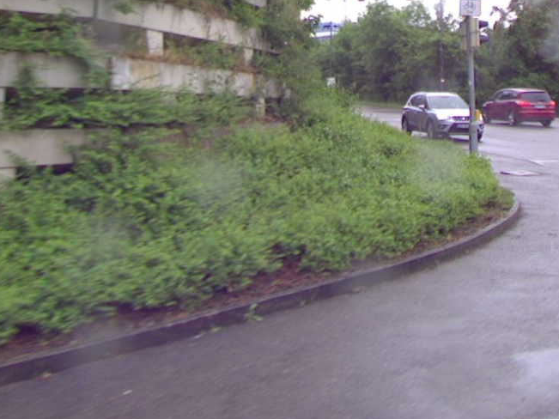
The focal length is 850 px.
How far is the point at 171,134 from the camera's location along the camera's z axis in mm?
7673

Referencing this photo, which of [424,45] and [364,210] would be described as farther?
[424,45]

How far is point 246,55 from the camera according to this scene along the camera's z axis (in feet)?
33.6

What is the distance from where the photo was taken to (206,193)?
22.2 ft

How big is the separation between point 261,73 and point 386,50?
5945cm

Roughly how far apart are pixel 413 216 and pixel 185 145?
7.08 feet

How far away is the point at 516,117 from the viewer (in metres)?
37.2

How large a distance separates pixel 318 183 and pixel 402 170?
4.77ft

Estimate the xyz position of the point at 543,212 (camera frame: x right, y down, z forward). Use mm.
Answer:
(3138, 26, 10155)

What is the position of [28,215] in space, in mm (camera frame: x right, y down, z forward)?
(-1730, 28, 5999)

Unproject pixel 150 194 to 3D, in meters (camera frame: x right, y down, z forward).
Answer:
(-1.00, -0.12, 6.69)

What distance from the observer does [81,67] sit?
6.90 metres

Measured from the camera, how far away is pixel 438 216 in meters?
8.15

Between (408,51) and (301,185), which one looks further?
(408,51)

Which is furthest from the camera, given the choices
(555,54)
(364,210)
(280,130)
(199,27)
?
(555,54)

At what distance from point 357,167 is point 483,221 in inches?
58.2

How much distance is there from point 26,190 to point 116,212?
672mm

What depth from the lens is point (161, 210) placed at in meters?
6.47

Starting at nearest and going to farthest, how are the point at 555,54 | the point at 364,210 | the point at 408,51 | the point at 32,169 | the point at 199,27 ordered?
1. the point at 32,169
2. the point at 364,210
3. the point at 199,27
4. the point at 555,54
5. the point at 408,51

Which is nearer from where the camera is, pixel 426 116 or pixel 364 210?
pixel 364 210

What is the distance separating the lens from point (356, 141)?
10.2 meters

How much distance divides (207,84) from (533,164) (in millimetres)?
10656

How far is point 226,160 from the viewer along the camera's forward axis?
25.5 ft
